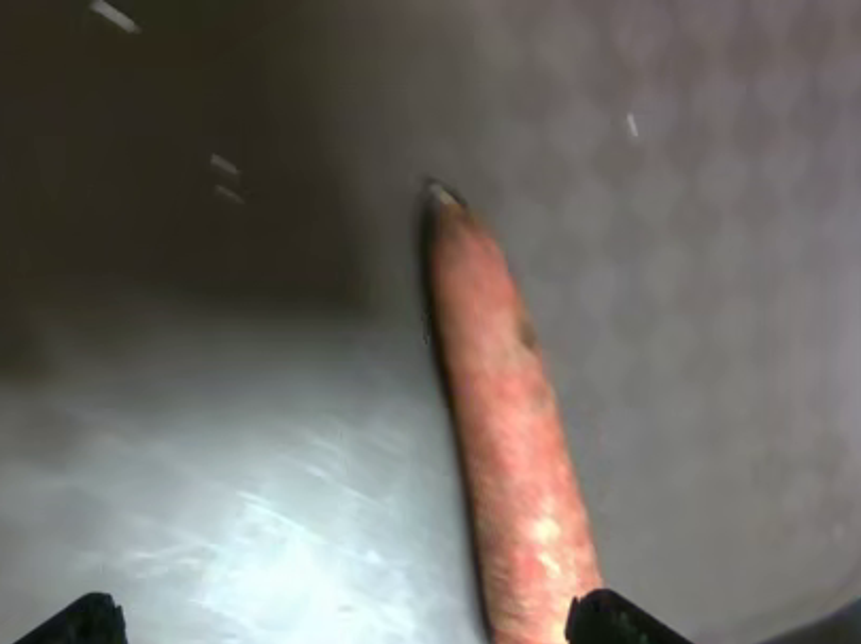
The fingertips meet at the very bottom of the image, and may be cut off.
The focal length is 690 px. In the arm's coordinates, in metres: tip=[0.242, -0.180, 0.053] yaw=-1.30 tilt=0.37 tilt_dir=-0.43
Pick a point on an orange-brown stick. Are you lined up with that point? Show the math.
Orange-brown stick: pixel (534, 540)
Spot straight below the gripper: (274, 490)
Gap right in the image ~ 0.050 m
Gap up in the image ~ -0.007 m
Image right, in the arm's axes = (cos(yaw), sin(yaw)) = (cos(-1.30), sin(-1.30)) = (0.267, -0.964)
Image up, in the arm's axes = (-sin(yaw), cos(yaw)) = (0.964, 0.267)
Move = gap right * image right + gap up * image up = 0.050 * (0.267, -0.964) + (-0.007) * (0.964, 0.267) = (0.007, -0.050) m
Target = tip + move = (0.242, -0.180) + (0.007, -0.050) = (0.249, -0.230) m
Length of the move = sqrt(0.007**2 + (-0.050)**2) = 0.050 m
Lined up (within 0.02 m)? 0.050 >= 0.02, so no
